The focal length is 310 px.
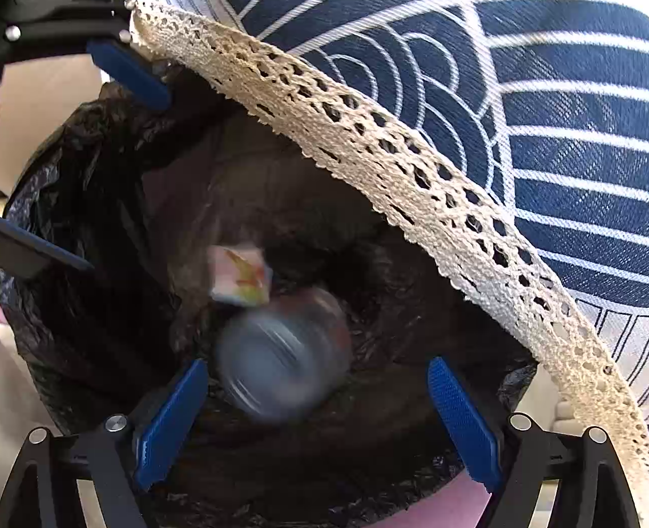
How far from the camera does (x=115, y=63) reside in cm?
10.5

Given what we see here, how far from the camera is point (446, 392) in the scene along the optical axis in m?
0.095

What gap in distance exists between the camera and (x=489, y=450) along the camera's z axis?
0.204 feet

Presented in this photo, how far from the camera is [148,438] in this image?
0.061 meters

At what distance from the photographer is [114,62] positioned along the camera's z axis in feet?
0.344

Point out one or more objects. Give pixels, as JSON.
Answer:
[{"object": "packet", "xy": [240, 276]}, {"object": "bottle", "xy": [283, 352]}]

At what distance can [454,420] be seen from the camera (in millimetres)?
86

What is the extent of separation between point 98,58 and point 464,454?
0.225m

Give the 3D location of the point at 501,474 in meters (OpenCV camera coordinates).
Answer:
(0.044, 0.050, 0.053)

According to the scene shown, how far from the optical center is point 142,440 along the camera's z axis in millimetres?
60

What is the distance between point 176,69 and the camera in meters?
0.139

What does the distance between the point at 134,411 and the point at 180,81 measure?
0.174 m

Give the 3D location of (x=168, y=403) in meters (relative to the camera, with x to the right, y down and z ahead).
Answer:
(-0.045, 0.040, 0.075)
